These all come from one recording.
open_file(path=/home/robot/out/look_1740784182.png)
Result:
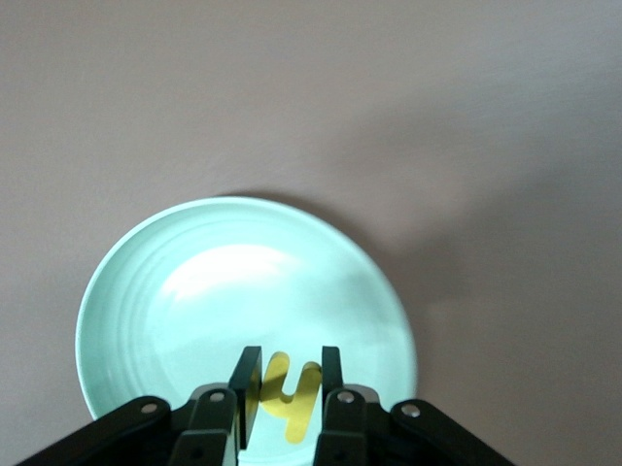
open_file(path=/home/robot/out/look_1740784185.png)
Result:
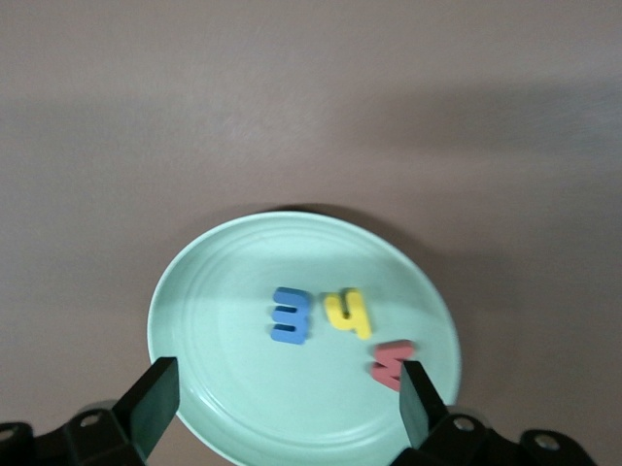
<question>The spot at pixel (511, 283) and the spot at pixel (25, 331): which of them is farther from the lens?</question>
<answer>spot at pixel (25, 331)</answer>
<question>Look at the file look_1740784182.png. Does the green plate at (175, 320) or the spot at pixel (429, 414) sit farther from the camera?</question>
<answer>green plate at (175, 320)</answer>
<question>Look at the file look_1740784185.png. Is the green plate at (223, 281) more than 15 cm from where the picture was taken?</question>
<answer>Yep.</answer>
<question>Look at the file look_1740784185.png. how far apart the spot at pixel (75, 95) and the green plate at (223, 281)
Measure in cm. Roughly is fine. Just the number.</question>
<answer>15</answer>
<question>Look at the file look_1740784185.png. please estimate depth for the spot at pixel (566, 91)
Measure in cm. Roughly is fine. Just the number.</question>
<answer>20</answer>
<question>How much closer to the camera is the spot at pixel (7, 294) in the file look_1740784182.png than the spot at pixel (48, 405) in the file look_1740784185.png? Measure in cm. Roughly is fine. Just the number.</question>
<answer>7</answer>
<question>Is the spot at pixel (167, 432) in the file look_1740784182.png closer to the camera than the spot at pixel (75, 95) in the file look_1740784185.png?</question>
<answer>Yep.</answer>
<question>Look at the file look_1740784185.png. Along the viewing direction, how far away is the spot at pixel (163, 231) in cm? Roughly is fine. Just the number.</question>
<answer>26</answer>
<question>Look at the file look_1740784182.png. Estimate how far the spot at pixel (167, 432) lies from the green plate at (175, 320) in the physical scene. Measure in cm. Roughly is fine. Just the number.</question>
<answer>14</answer>
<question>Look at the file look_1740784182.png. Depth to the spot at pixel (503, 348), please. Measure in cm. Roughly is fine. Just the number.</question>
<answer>23</answer>
